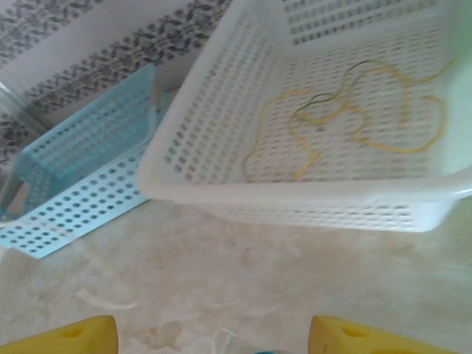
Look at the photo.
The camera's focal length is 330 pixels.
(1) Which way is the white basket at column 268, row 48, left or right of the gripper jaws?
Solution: right
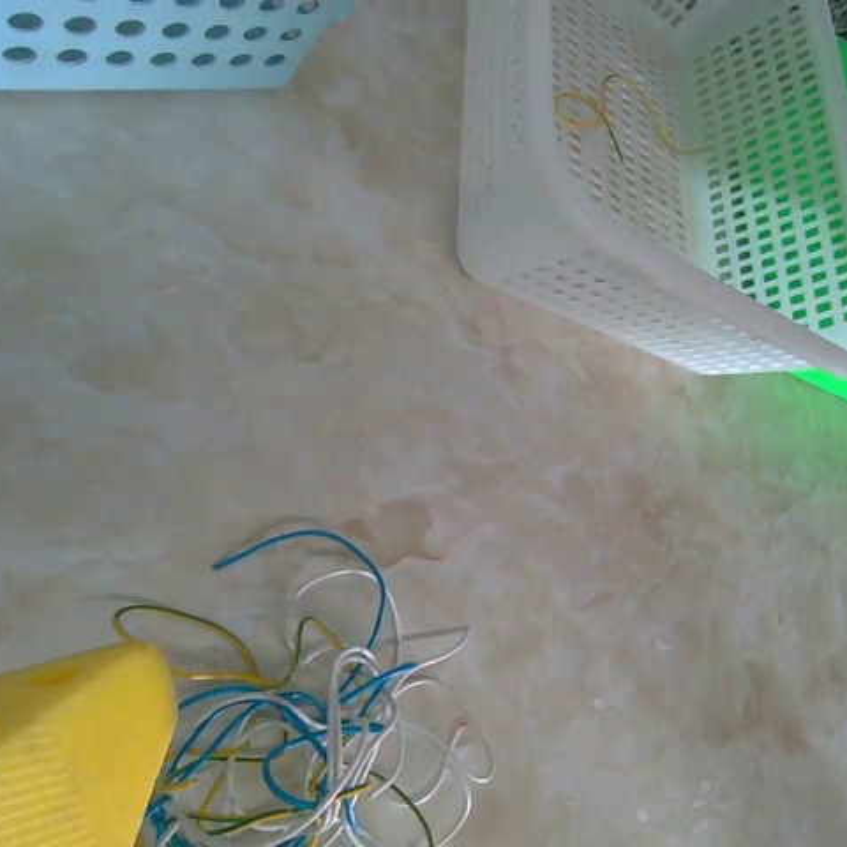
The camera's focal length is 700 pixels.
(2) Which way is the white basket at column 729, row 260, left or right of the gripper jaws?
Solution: right
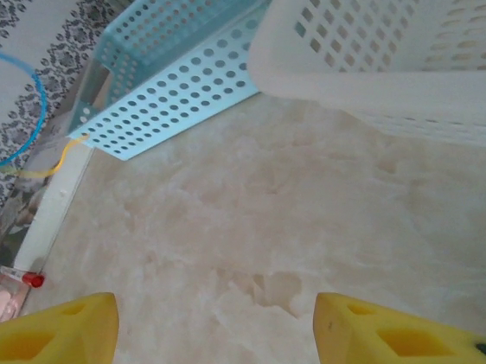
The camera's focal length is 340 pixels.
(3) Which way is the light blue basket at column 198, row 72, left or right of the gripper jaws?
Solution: left
